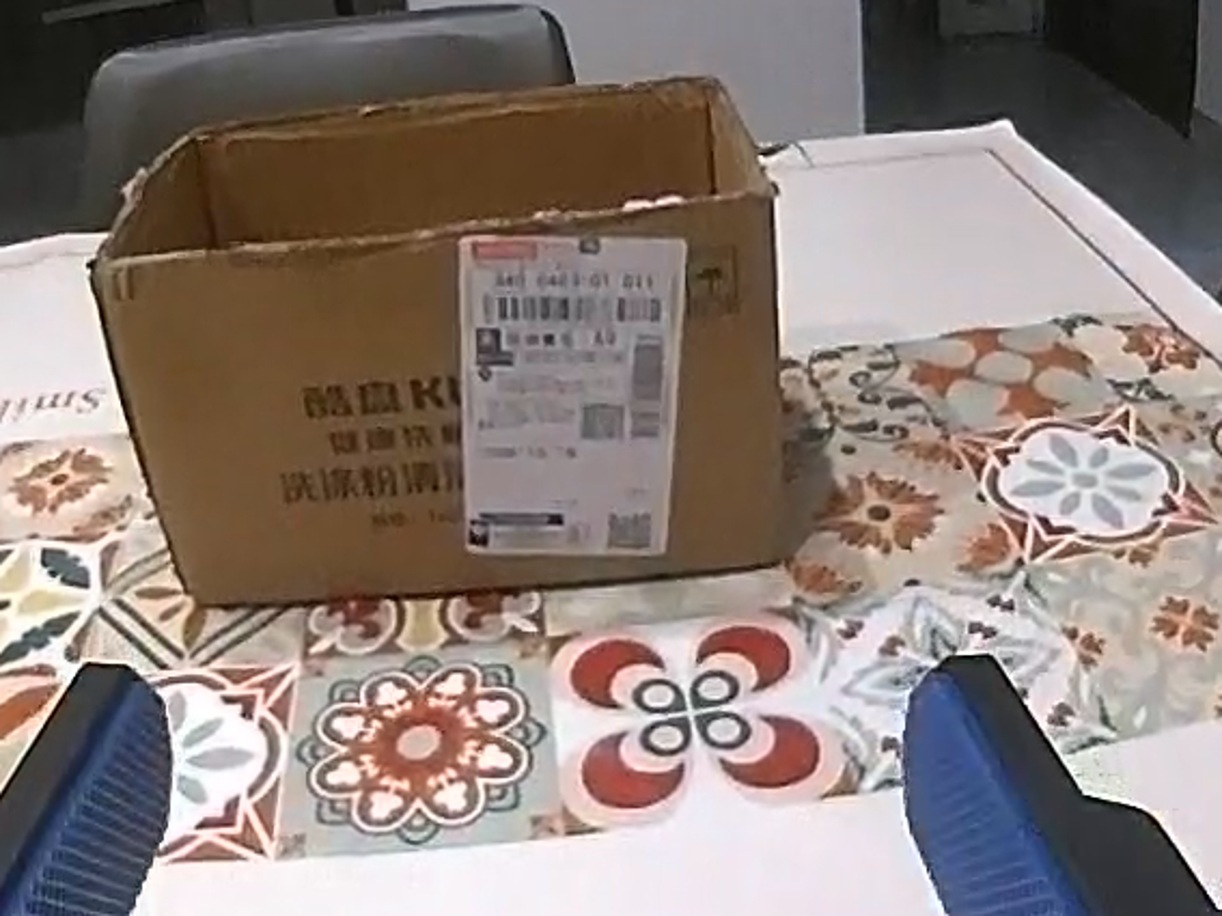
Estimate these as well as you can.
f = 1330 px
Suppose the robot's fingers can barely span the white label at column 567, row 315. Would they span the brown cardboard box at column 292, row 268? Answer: no
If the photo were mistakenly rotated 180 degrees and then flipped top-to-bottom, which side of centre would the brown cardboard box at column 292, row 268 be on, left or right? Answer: right
